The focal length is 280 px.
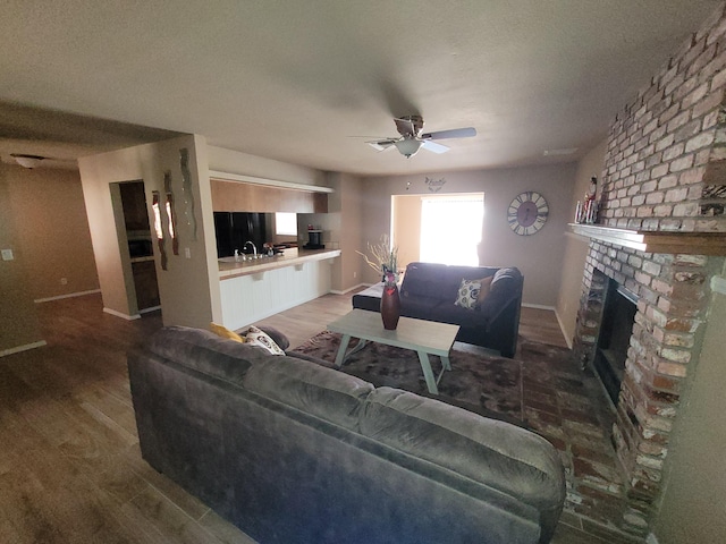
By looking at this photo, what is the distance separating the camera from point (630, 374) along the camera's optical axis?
1.64m

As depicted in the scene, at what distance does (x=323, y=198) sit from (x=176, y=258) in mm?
2774

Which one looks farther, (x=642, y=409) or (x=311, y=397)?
(x=642, y=409)

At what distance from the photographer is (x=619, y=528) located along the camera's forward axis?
57.0 inches

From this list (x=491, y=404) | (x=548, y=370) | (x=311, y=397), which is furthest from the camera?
(x=548, y=370)

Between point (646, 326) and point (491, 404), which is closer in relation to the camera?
point (646, 326)

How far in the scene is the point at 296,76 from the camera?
66.2 inches

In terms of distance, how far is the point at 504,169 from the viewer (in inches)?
193

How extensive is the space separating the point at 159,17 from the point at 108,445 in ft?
8.34

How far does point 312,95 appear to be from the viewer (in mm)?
1944

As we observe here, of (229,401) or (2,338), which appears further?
(2,338)

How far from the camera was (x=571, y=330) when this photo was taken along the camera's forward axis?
3471 mm

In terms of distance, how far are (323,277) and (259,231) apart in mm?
1580

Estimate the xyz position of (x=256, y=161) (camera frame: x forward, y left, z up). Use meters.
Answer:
(4.09, 1.54, 1.61)

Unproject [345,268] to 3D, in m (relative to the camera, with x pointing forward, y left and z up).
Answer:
(5.85, 0.37, 0.08)

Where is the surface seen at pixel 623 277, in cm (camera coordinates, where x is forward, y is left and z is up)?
(197, -182, -4)

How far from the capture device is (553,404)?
233cm

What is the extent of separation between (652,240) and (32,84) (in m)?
3.51

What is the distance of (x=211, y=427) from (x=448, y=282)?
3309 mm

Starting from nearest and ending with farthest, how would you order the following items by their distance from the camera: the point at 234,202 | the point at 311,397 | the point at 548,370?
the point at 311,397 → the point at 548,370 → the point at 234,202

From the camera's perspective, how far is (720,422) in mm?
1070

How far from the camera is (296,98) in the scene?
6.53ft

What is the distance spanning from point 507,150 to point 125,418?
4737 mm
